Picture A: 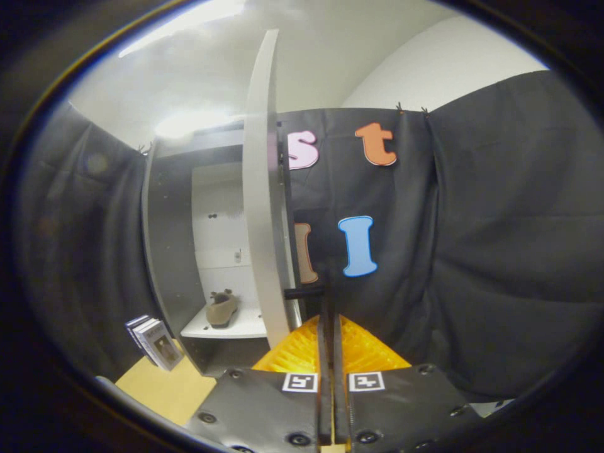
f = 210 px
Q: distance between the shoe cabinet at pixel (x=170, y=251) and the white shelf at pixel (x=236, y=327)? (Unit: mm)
303 mm

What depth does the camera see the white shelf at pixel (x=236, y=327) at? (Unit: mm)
478 mm

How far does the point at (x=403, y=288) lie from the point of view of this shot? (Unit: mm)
810 mm

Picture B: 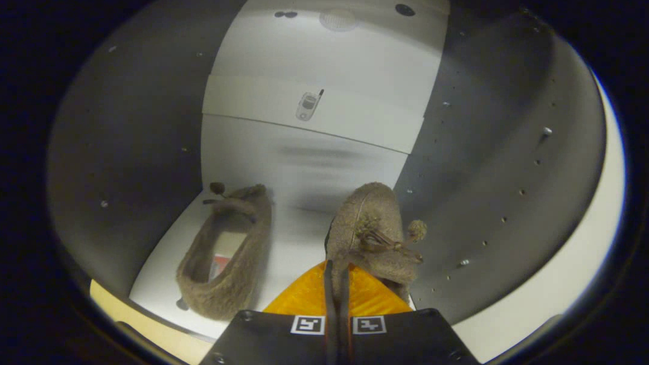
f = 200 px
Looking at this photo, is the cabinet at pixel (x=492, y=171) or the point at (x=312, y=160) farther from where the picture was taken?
the point at (x=312, y=160)

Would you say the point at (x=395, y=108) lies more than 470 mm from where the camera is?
no

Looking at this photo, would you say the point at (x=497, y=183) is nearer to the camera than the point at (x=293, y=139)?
yes

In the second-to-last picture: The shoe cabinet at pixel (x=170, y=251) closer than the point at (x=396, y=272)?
yes

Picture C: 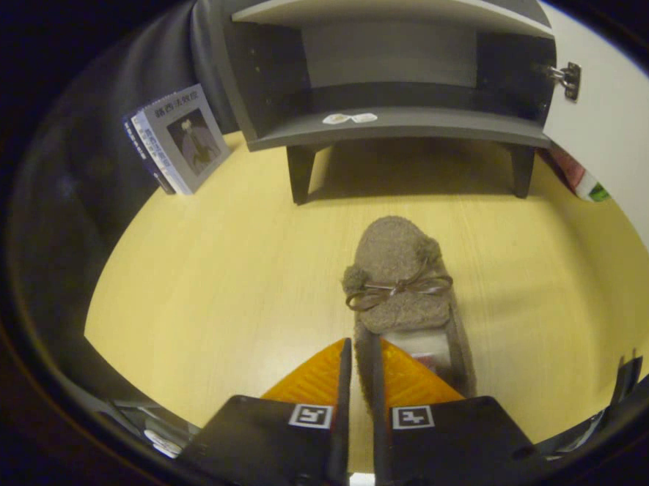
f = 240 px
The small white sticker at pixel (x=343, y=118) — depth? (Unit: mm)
217 mm

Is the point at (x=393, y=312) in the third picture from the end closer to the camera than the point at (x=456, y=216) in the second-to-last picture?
no

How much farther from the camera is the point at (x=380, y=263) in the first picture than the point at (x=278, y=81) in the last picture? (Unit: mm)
578 mm

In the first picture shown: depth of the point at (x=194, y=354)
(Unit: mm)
436 mm

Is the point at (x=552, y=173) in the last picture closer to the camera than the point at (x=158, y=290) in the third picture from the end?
yes

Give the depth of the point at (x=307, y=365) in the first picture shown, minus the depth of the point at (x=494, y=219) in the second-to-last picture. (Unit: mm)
-38 mm

